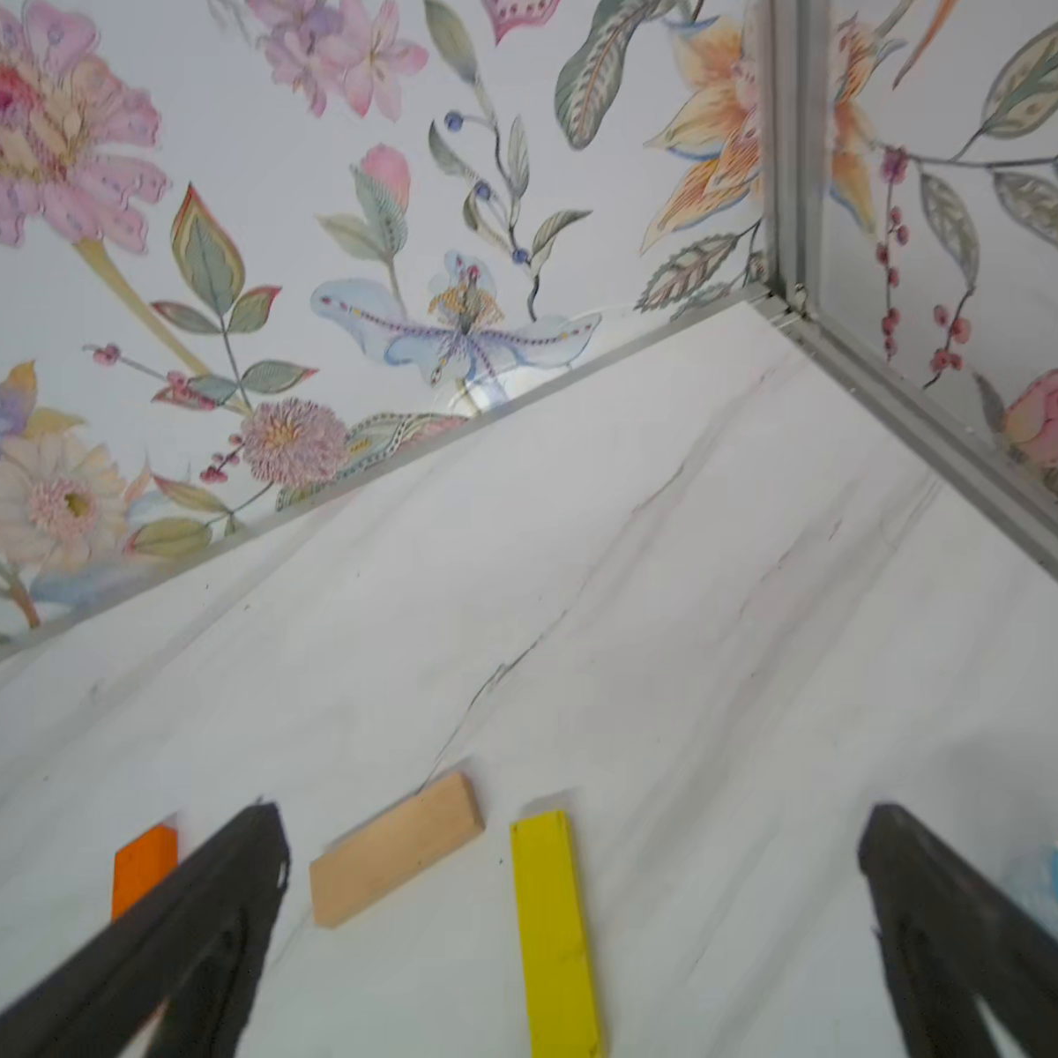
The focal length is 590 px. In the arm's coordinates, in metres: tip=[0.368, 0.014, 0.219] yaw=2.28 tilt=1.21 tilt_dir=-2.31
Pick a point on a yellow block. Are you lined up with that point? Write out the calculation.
Yellow block: at (554, 850)
Where the gripper would land if lowered straight down: (711, 985)
Error right in the picture ≈ -0.068 m
Error up in the picture ≈ 0.049 m
Picture right, in the arm's axes = (cos(yaw), sin(yaw)) = (cos(2.28), sin(2.28)) = (-0.651, 0.759)
Picture up, in the arm's axes = (-sin(yaw), cos(yaw)) = (-0.759, -0.651)
Move = error right * picture right + error up * picture up = -0.068 * (-0.651, 0.759) + 0.049 * (-0.759, -0.651) = (0.007, -0.084) m
Target = tip + move = (0.368, 0.014) + (0.007, -0.084) = (0.375, -0.070) m
Distance to move = sqrt(0.007^2 + (-0.084)^2) = 0.084 m
Lined up (within 0.02 m)? 0.084 >= 0.02, so no
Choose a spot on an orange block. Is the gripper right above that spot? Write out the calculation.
Orange block: at (148, 857)
Where the gripper would land if lowered straight down: (711, 985)
Error right in the picture ≈ -0.308 m
Error up in the picture ≈ 0.056 m
Picture right, in the arm's axes = (cos(yaw), sin(yaw)) = (cos(2.28), sin(2.28)) = (-0.651, 0.759)
Picture up, in the arm's axes = (-sin(yaw), cos(yaw)) = (-0.759, -0.651)
Move = error right * picture right + error up * picture up = -0.308 * (-0.651, 0.759) + 0.056 * (-0.759, -0.651) = (0.158, -0.270) m
Target = tip + move = (0.368, 0.014) + (0.158, -0.270) = (0.526, -0.256) m
Distance to move = sqrt(0.158^2 + (-0.270)^2) = 0.313 m
Lined up (within 0.02 m)? 0.313 >= 0.02, so no
